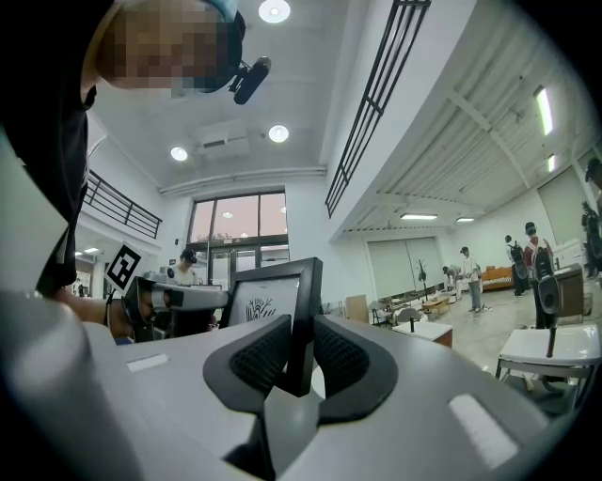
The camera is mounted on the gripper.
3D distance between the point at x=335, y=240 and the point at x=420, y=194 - 249.0cm.
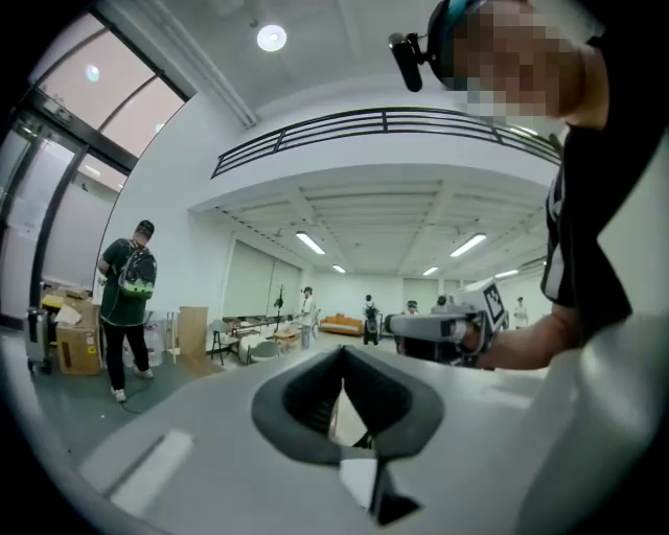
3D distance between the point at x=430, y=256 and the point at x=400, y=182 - 336.1cm.
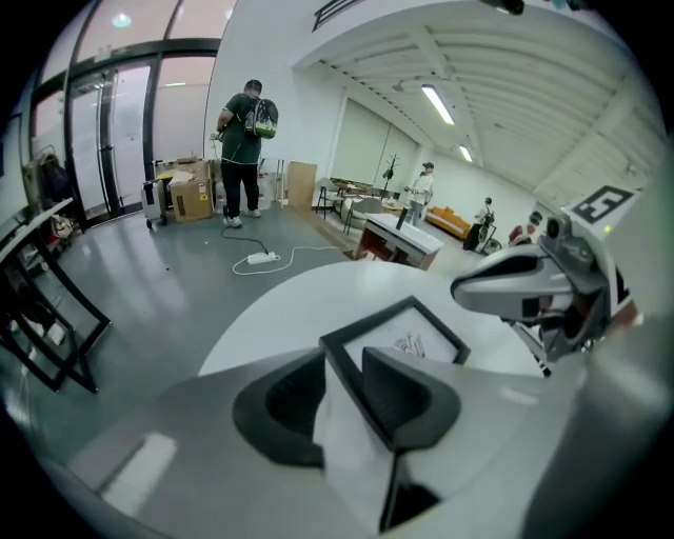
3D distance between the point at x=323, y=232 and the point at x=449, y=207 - 528.2cm.
